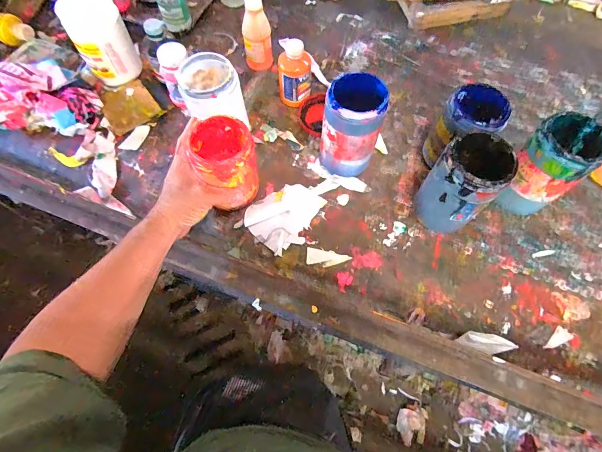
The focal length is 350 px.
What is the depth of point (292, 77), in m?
0.639
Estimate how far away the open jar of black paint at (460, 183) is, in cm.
54.2
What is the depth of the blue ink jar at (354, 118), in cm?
58.4
